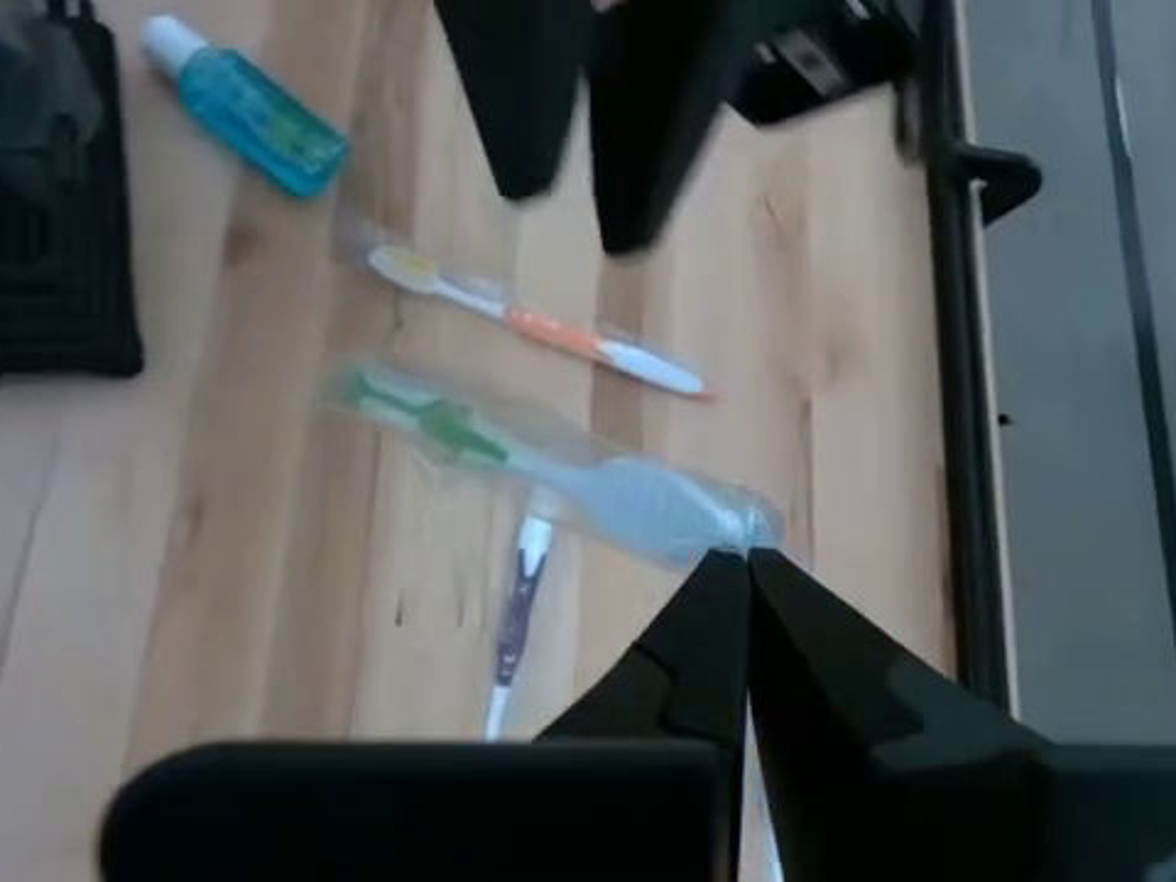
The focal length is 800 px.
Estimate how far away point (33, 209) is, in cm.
24.0
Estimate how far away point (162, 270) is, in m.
0.339
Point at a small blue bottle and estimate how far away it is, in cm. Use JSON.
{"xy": [241, 106], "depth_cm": 34.8}
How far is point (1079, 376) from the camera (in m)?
1.860
